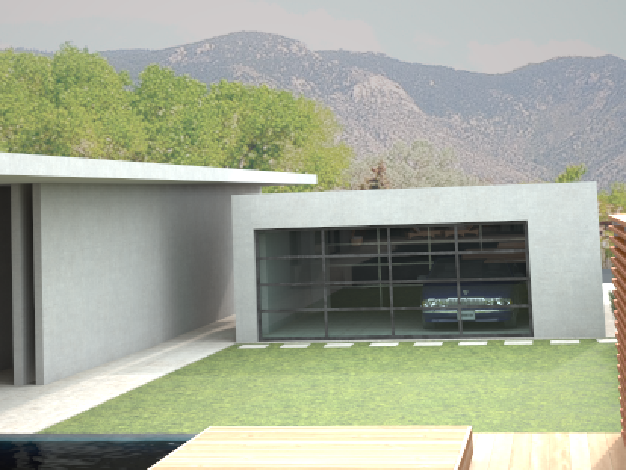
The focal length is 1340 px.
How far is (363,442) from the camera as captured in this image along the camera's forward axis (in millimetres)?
9661

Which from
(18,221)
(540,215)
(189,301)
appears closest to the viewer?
(18,221)

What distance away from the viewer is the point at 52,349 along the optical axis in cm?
2041

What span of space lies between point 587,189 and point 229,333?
787 centimetres

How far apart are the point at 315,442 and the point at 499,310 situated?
616 inches

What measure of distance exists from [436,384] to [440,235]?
6.55m

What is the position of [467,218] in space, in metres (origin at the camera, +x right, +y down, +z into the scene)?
(2.85, -0.32, 24.87)

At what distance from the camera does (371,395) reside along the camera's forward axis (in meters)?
18.1

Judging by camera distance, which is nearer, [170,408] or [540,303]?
[170,408]

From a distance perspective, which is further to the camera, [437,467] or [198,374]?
[198,374]

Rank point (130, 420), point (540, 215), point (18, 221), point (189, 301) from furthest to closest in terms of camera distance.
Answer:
point (189, 301) > point (540, 215) > point (18, 221) > point (130, 420)

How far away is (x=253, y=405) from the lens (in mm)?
17445

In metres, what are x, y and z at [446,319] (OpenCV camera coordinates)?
(2.46, 1.53, 25.15)

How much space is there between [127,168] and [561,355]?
25.2ft

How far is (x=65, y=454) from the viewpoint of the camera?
35.9ft

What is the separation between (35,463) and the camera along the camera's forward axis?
34.8ft

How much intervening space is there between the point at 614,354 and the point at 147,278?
8656 millimetres

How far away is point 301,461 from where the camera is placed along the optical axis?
9.02m

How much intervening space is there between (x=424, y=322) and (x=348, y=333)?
4.69 feet

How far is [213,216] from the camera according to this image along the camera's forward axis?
99.6 ft

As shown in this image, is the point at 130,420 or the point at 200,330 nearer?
the point at 130,420

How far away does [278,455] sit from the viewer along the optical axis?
364 inches

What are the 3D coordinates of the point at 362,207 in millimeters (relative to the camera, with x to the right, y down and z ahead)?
(915, -522, 25212)
